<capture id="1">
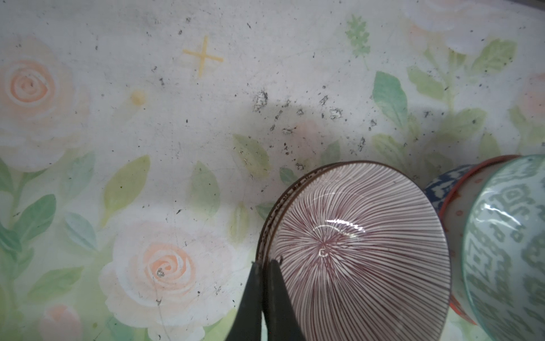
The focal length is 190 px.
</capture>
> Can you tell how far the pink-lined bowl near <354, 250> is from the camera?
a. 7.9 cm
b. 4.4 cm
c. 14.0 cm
c. 14.0 cm
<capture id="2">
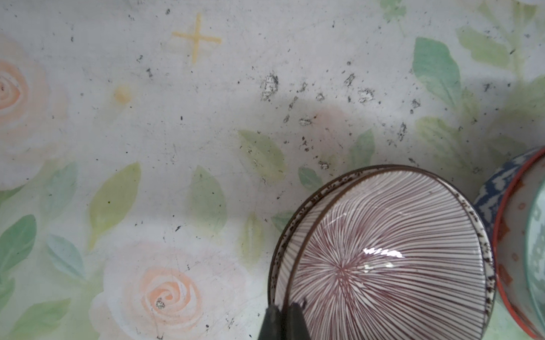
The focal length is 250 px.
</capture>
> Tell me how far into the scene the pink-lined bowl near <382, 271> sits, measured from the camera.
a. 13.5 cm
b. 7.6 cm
a. 13.5 cm
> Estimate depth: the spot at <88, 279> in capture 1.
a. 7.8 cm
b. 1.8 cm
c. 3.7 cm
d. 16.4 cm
d. 16.4 cm
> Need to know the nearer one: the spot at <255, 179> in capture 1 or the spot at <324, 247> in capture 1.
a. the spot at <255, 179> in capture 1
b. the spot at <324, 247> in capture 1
b. the spot at <324, 247> in capture 1
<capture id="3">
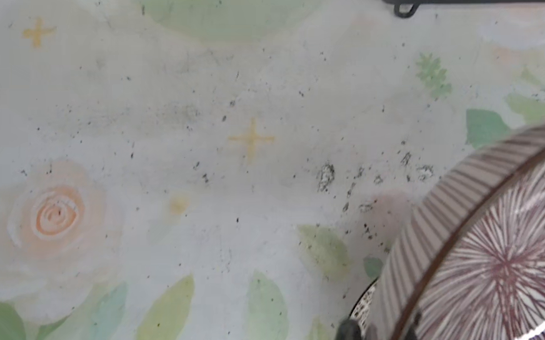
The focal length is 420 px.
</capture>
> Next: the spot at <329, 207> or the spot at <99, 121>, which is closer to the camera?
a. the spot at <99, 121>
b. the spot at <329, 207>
b. the spot at <329, 207>
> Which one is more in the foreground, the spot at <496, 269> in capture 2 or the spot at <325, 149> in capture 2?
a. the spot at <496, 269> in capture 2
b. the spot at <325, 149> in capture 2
a. the spot at <496, 269> in capture 2
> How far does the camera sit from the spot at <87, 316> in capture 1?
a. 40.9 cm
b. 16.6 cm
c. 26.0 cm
b. 16.6 cm
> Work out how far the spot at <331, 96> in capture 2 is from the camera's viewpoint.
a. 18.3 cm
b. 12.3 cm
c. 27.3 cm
a. 18.3 cm
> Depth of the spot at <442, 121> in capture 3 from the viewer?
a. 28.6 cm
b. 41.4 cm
a. 28.6 cm
